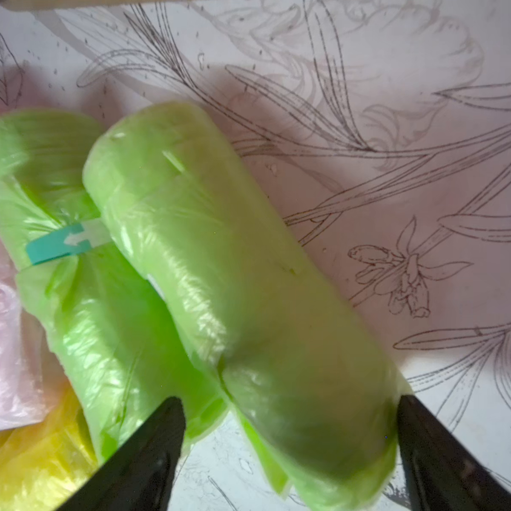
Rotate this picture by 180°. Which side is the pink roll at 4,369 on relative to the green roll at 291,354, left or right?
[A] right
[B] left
A

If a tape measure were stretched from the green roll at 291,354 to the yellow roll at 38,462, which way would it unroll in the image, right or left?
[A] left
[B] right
A

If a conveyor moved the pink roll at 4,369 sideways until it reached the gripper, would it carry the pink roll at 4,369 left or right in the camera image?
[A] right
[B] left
A

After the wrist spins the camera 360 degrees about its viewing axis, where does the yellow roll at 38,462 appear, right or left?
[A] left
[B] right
A

